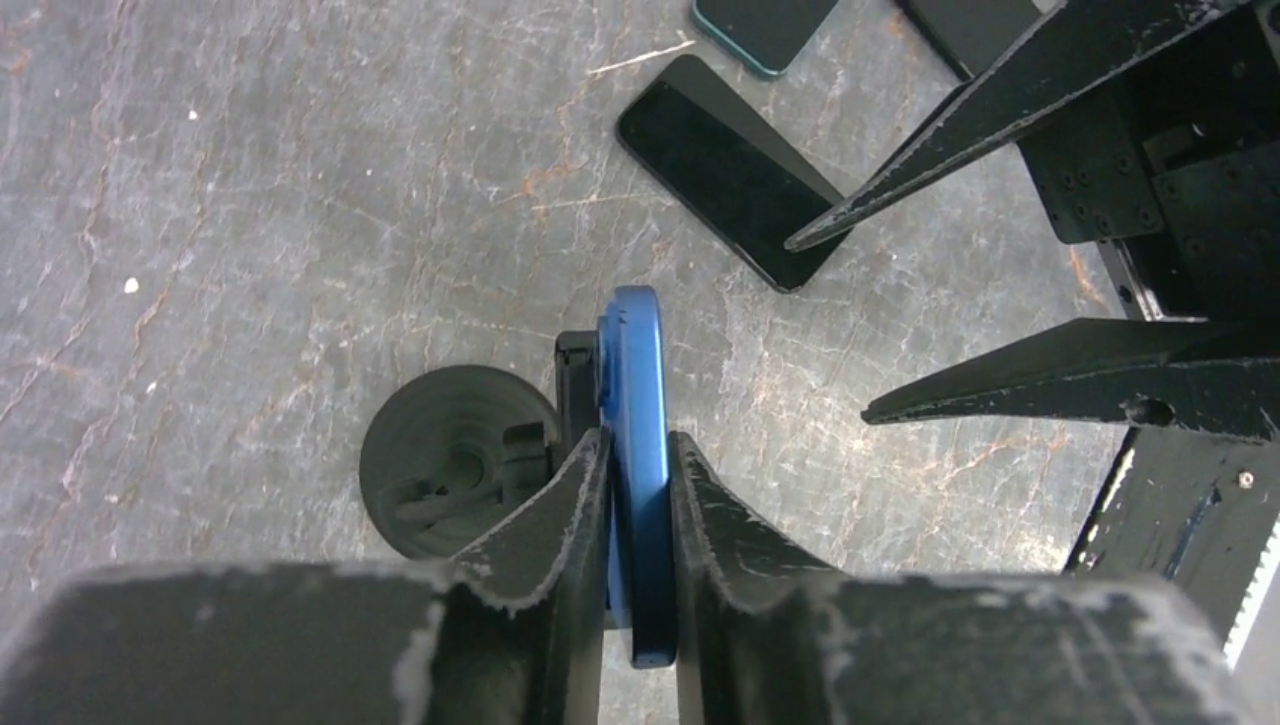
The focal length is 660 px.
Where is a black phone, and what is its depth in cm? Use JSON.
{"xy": [695, 135], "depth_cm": 38.4}
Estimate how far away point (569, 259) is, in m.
0.376
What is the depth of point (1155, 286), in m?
0.185
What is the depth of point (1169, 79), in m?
0.149
